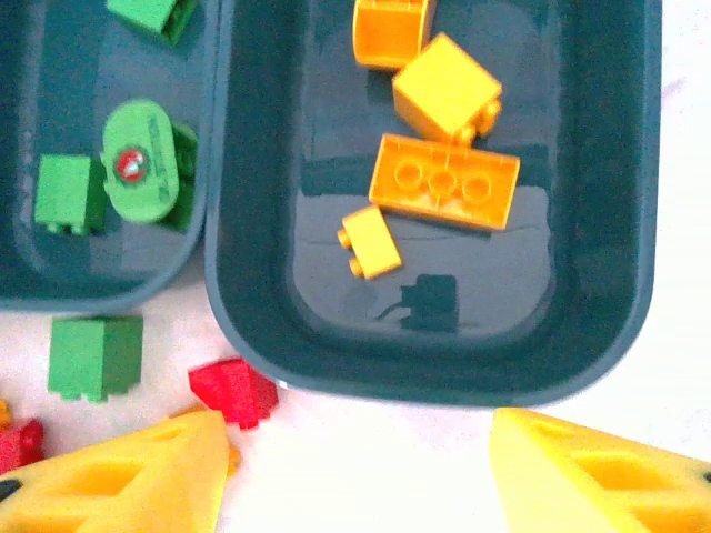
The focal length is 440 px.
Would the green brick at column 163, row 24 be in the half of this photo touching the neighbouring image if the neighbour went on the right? no
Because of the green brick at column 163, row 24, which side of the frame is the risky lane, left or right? left
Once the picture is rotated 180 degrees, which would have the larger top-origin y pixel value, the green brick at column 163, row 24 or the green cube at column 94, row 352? the green brick
